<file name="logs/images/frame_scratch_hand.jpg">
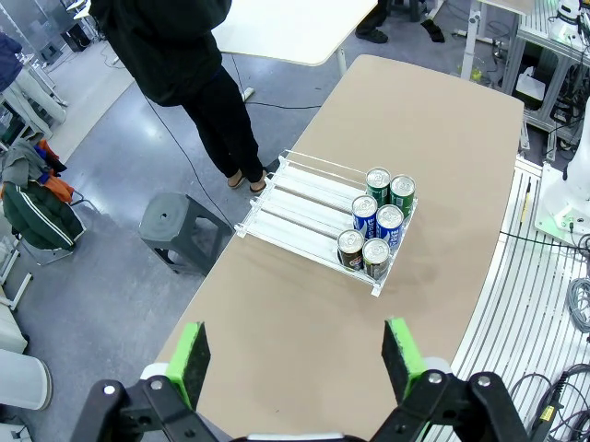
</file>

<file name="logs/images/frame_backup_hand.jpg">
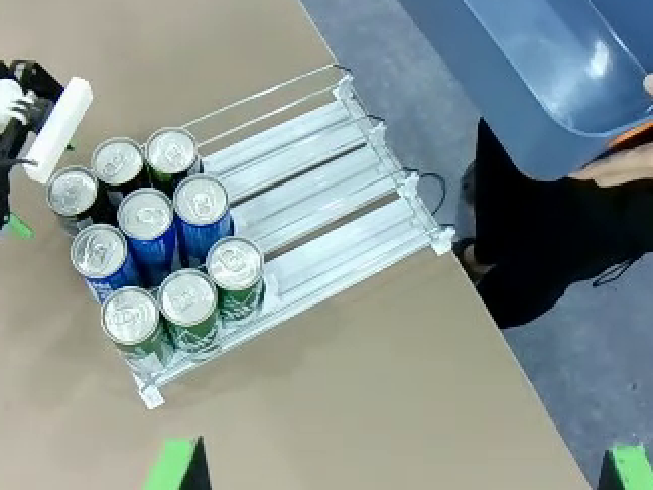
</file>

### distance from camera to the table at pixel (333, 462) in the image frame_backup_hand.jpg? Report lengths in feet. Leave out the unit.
2.4

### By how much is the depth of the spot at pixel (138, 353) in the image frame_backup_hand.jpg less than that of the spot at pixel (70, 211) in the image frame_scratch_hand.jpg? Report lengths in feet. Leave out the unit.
4.4

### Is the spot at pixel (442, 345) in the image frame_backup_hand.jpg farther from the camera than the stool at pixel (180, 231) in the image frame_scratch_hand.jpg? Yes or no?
no

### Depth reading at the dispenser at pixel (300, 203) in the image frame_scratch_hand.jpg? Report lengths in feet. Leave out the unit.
2.7

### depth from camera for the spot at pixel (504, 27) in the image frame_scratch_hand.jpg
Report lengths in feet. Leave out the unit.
7.7

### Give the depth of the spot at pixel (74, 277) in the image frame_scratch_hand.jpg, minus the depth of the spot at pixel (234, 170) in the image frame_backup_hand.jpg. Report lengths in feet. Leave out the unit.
3.9

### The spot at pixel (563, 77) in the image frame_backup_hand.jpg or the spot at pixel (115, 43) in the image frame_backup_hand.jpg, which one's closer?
spot at pixel (563, 77) in the image frame_backup_hand.jpg

